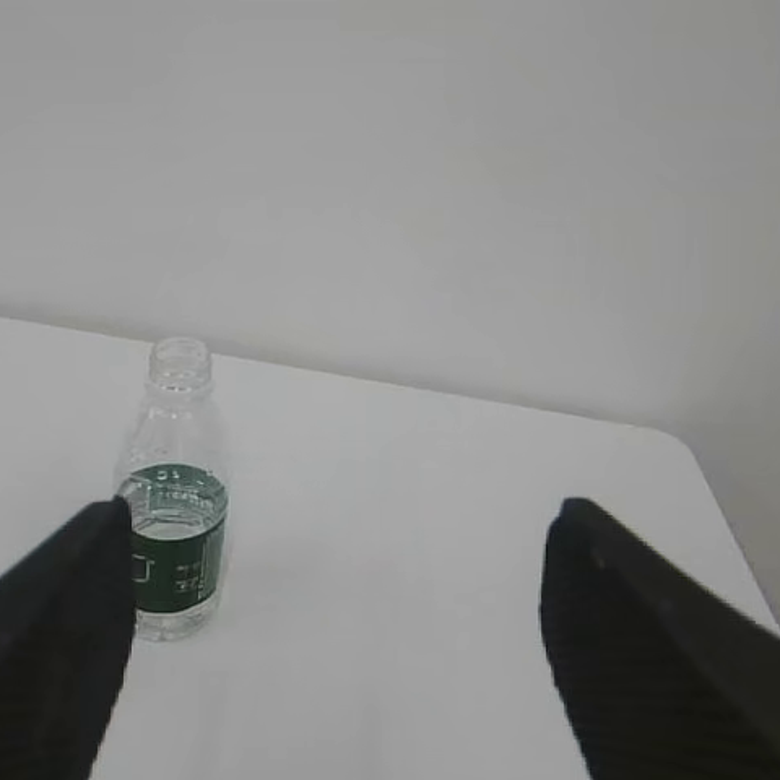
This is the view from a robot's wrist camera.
Quick one: is the bottle under 3 cm wide? Reply YES or NO.

NO.

From the camera, how far is the bottle? (in cm) Tell me briefly.

Depth: 39.4 cm.

